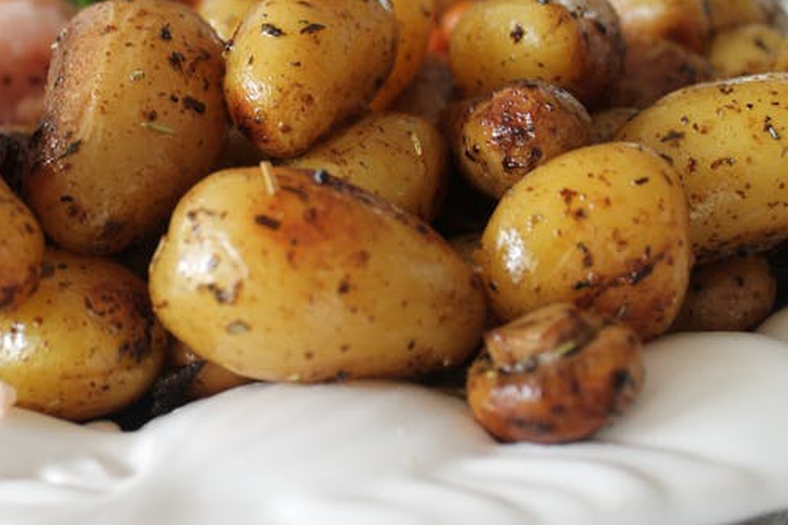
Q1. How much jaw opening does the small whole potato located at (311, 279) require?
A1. Approximately 3.6 centimeters.

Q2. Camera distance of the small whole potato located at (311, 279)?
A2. Approximately 27.7 centimeters.

